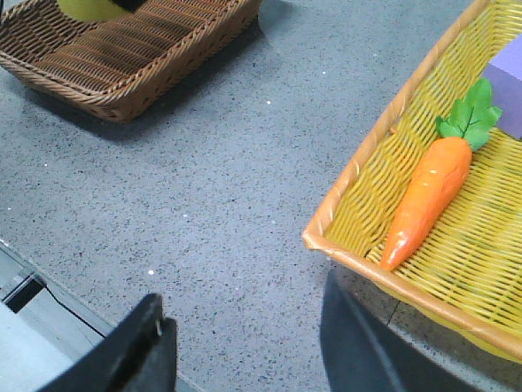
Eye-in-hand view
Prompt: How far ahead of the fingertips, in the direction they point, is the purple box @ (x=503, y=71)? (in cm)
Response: approximately 29.8 centimetres

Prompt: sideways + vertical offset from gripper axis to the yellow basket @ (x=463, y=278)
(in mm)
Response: right: 165 millimetres; down: 98 millimetres

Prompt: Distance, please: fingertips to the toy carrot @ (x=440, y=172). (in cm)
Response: approximately 29.2 centimetres

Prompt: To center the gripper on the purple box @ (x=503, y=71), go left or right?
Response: right

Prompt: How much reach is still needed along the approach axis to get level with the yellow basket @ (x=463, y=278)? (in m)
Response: approximately 0.192 metres

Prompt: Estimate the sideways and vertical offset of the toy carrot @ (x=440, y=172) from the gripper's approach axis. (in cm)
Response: right: 16.0 centimetres; down: 3.0 centimetres

